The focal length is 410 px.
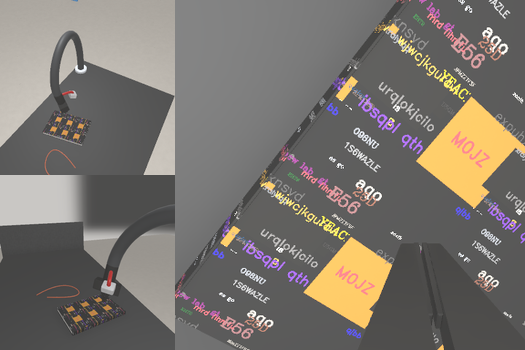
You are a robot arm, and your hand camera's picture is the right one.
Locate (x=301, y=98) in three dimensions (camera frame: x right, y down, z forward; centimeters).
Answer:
(-1.9, -3.0, 15.8)

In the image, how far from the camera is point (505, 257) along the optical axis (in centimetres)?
17.9

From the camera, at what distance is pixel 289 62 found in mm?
153

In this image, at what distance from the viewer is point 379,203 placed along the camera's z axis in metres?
0.16

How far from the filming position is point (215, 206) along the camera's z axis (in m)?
0.17

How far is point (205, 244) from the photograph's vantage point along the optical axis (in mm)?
171

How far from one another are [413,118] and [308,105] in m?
0.04

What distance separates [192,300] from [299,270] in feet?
0.14

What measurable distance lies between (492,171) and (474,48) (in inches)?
1.94

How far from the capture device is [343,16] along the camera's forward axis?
15.1 cm

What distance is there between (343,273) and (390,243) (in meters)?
0.02

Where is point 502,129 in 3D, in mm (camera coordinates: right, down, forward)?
(59, -17, 159)

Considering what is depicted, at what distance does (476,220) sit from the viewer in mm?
170

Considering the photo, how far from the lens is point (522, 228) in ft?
0.58

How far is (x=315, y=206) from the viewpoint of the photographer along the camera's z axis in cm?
15.7

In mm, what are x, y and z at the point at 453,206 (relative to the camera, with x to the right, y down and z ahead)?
(42, 13, 166)
